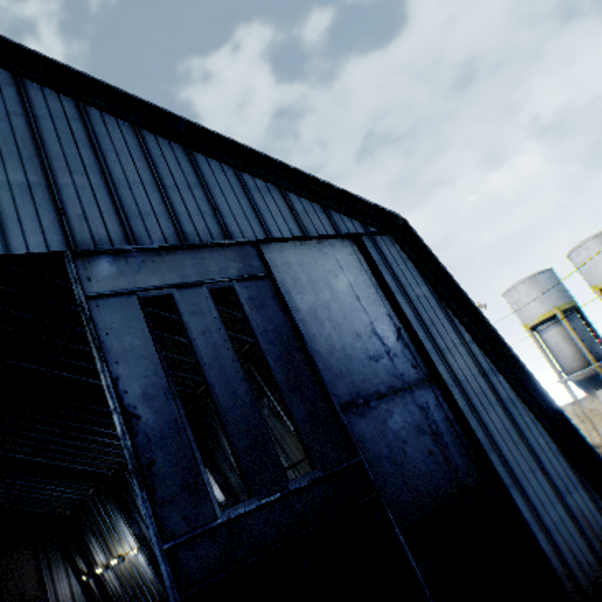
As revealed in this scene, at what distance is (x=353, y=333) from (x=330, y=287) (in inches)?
52.3

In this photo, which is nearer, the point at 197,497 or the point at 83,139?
the point at 197,497

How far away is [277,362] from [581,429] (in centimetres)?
3106

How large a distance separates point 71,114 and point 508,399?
13.6 m

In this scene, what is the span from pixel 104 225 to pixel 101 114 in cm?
345

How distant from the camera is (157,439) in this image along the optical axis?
8.80 metres

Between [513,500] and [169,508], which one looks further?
[513,500]

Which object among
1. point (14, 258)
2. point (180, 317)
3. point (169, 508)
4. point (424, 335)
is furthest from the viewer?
point (424, 335)

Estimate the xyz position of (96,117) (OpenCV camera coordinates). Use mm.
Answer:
(-4965, -4434, 12056)

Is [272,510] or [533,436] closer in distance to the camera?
[272,510]

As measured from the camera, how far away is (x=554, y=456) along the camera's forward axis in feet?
50.0

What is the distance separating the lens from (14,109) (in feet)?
35.3

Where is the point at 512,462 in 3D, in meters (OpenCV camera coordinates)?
(5.14, 3.98, 14.06)

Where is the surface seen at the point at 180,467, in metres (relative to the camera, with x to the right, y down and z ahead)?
(-2.05, 2.77, 8.79)

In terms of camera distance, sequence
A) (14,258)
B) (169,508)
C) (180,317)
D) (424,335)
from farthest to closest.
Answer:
(424,335) → (180,317) → (14,258) → (169,508)

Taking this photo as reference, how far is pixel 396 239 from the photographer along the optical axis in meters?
16.4

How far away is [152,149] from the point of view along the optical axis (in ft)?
41.3

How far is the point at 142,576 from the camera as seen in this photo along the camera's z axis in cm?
3846

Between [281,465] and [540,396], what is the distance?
30.6 ft

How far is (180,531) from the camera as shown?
8.27 m

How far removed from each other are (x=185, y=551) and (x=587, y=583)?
10.1 metres

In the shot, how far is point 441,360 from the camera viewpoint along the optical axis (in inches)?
577

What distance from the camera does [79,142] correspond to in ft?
37.3
